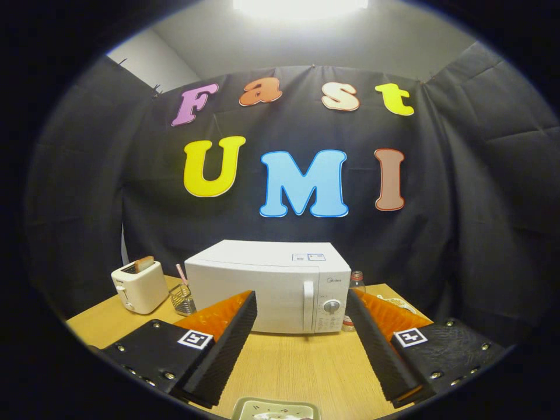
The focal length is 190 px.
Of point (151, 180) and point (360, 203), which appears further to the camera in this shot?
point (151, 180)

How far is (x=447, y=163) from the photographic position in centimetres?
58.8

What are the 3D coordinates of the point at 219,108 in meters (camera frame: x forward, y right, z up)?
(0.827, -0.331, 0.604)

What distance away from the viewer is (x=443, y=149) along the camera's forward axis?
59.7cm

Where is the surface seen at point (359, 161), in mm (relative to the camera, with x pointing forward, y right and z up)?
(700, 314, 229)

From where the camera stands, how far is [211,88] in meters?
0.85

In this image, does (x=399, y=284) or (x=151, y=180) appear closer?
(x=399, y=284)

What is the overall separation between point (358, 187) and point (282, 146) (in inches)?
14.25

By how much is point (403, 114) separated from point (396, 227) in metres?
0.64

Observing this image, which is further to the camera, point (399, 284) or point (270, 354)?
point (399, 284)

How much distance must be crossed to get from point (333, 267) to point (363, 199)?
0.42 m

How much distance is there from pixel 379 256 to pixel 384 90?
950 mm

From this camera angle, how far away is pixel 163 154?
2.713ft

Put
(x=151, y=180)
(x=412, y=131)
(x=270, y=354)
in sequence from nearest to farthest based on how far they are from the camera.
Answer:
(x=270, y=354)
(x=412, y=131)
(x=151, y=180)

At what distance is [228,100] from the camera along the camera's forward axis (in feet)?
2.71

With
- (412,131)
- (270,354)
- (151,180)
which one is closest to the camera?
(270,354)

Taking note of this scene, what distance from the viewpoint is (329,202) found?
0.71 m

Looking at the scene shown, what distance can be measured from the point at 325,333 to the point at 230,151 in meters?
0.85

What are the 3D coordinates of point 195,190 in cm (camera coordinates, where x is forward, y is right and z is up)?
(79.3, -38.1, 10.2)

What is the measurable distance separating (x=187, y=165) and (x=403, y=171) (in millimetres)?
968

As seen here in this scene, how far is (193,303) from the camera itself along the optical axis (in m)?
0.49

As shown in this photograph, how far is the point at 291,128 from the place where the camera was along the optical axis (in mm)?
754

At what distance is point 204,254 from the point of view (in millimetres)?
477
